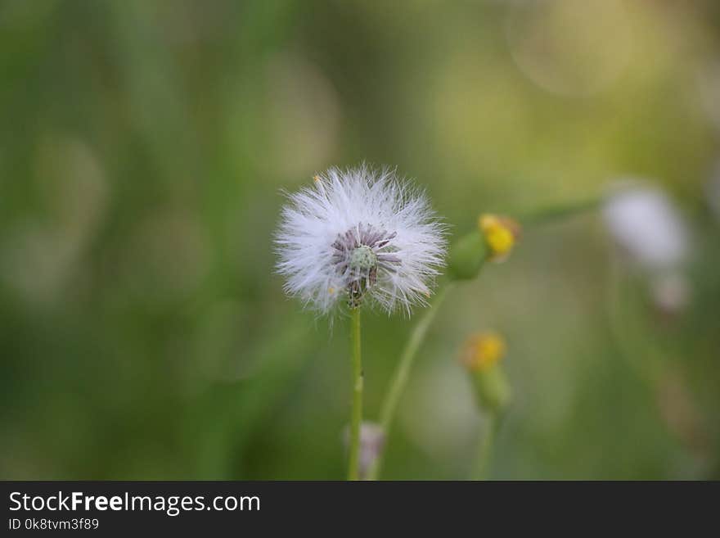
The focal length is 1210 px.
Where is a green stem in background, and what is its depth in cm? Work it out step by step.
Position in the image: (405, 374)
Edge pixels: (367, 476), (447, 282)
Size in pixels = sqrt((447 - 367)^2 + (476 - 282)^2) = 210 px
True size ≈ 2.5 cm
Depth = focal length * true size / size in pixels = 1210 * 2.5 / 210 = 14.4 cm
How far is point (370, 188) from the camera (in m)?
0.147
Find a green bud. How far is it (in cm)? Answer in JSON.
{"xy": [467, 256], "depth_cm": 14.9}
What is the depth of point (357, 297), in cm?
13.3
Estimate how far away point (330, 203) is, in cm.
14.4
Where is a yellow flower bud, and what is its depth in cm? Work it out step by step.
Position in the image: (487, 370)
Edge pixels: (479, 332), (496, 412)
Size in pixels = sqrt((496 - 479)^2 + (412 - 332)^2) = 82 px
True size ≈ 1.2 cm
Depth = focal length * true size / size in pixels = 1210 * 1.2 / 82 = 17.7 cm
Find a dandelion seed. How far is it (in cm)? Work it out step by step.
Position in the image: (360, 241)
Edge pixels: (276, 236), (443, 247)
Size in pixels = sqrt((443 - 276)^2 + (247 - 236)^2) = 167 px
True size ≈ 1.9 cm
Depth = focal length * true size / size in pixels = 1210 * 1.9 / 167 = 13.8 cm
